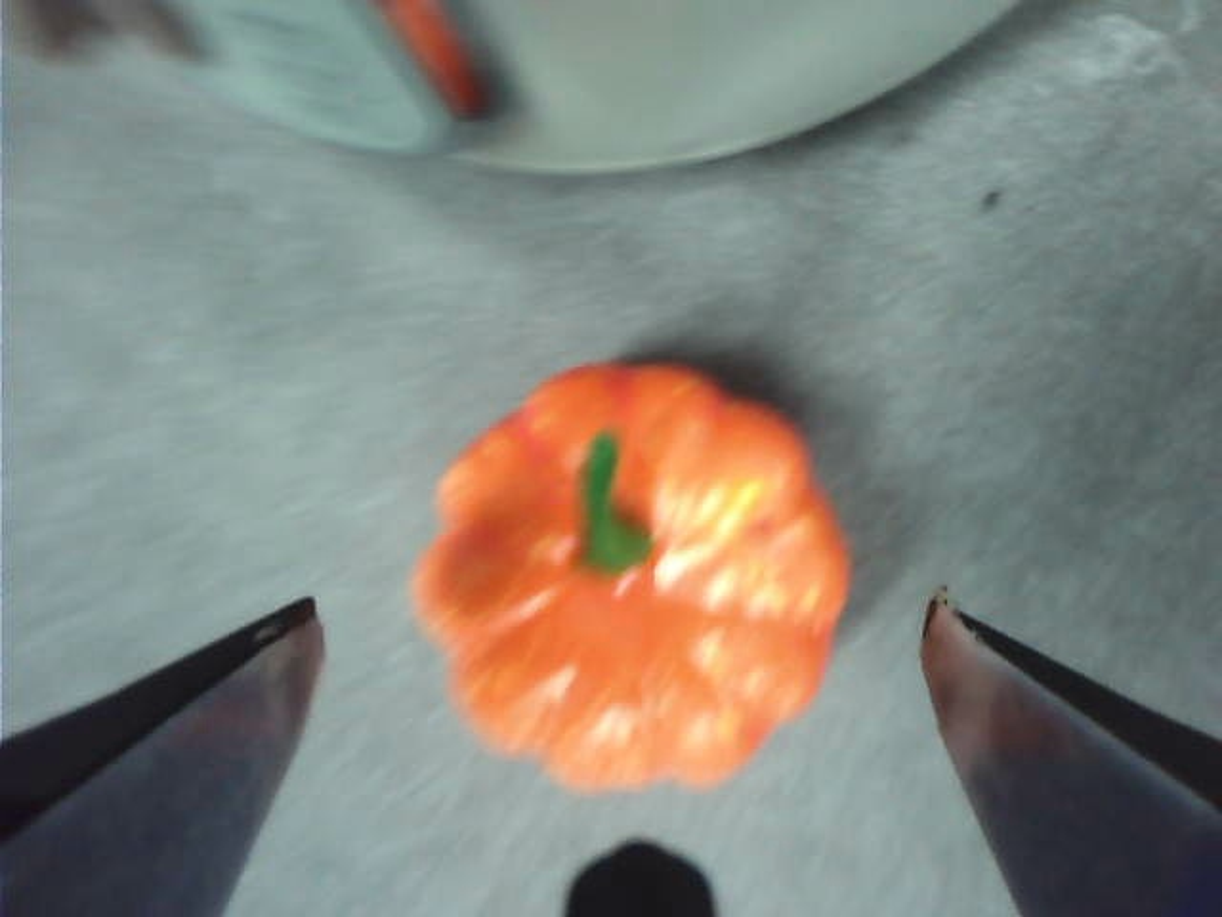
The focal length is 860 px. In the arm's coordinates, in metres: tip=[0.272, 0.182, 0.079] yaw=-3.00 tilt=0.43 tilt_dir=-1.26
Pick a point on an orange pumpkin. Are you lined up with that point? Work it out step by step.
Orange pumpkin: at (631, 587)
Spot straight below the gripper: (631, 609)
Error right in the picture: about 0.000 m
Error up in the picture: about 0.004 m
Picture right, in the arm's axes = (cos(yaw), sin(yaw)) = (cos(-3.00), sin(-3.00)) = (-0.990, -0.141)
Picture up, in the arm's axes = (-sin(yaw), cos(yaw)) = (0.141, -0.990)
Move = error right * picture right + error up * picture up = 0.000 * (-0.990, -0.141) + 0.004 * (0.141, -0.990) = (0.001, -0.004) m
Target = tip + move = (0.272, 0.182) + (0.001, -0.004) = (0.273, 0.178) m
Distance to move = sqrt(0.001^2 + (-0.004)^2) = 0.004 m
Lined up (within 0.02 m)? 0.004 < 0.02, so yes
